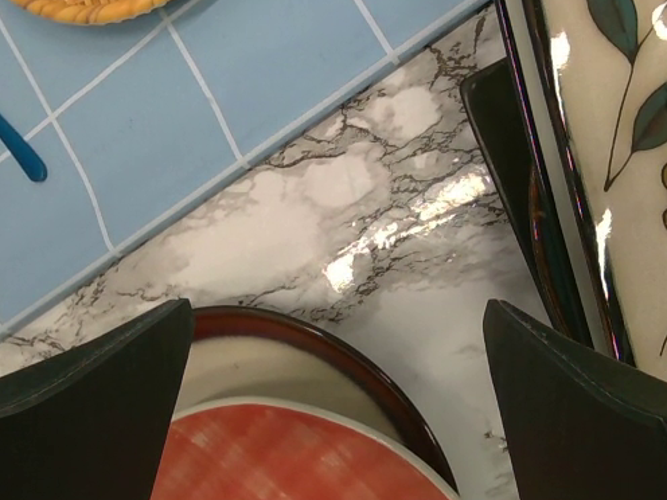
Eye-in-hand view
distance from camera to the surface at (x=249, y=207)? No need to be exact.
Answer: 25 centimetres
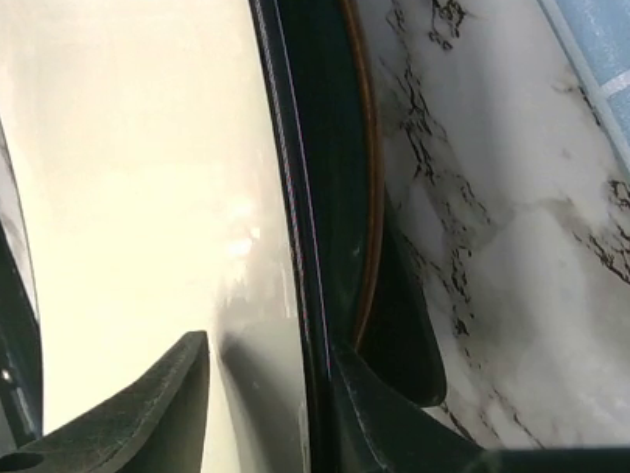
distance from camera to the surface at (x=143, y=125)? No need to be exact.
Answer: 17 centimetres
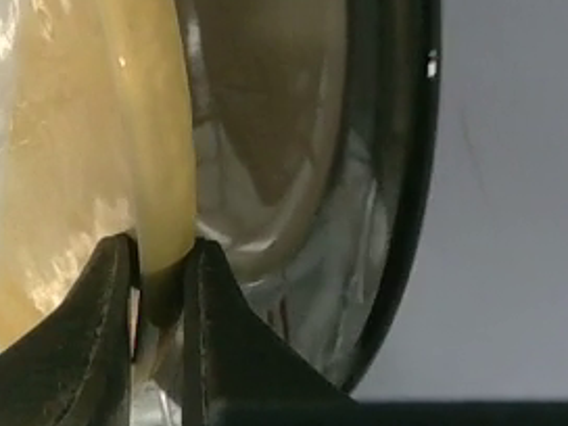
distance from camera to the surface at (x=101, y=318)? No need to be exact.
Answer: 11 centimetres
